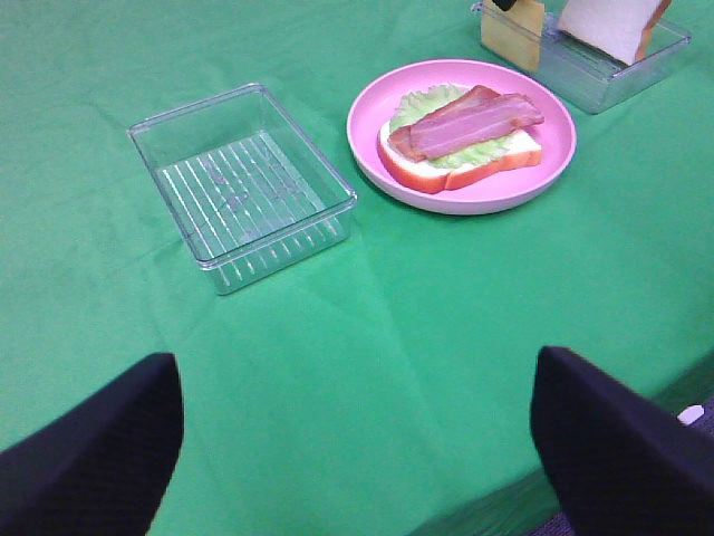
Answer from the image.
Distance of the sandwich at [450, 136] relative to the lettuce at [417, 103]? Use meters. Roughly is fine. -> 0.06 meters
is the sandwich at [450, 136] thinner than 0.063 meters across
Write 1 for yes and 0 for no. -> 0
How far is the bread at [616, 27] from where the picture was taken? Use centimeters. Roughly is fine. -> 61 centimeters
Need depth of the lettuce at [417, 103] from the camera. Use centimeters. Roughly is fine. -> 54 centimeters
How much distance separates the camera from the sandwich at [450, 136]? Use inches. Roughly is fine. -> 20 inches
